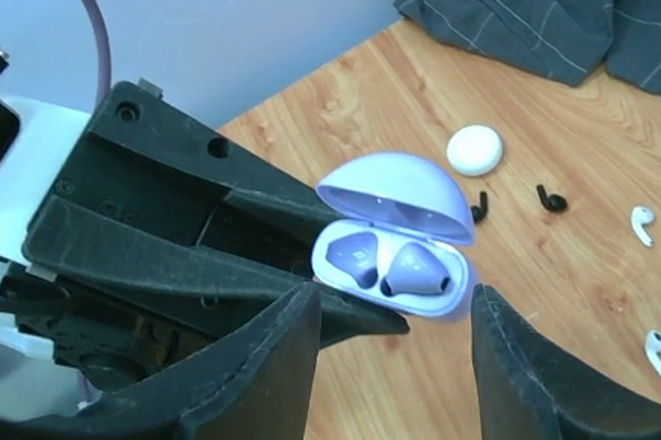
Comparing the round lilac plastic case at (388, 253) with the thin white plastic earbud at (657, 347), the nearer to the camera is the round lilac plastic case.
The span of the lilac earbud at (415, 273) from edge to edge is 15 mm.
The range from the camera to the lilac earbud at (415, 273) is 155 mm.
The direct distance between the round lilac plastic case at (388, 253) and the lilac earbud at (415, 273) works out to 10 mm.
